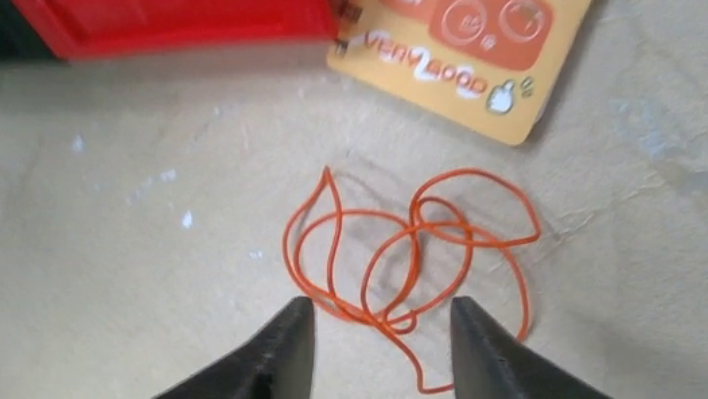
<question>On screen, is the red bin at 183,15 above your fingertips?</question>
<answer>Yes.</answer>
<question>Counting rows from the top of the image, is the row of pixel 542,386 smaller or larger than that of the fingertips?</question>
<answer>The row number is larger for pixel 542,386.</answer>
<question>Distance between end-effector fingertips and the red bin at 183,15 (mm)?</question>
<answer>I estimate 131 millimeters.</answer>
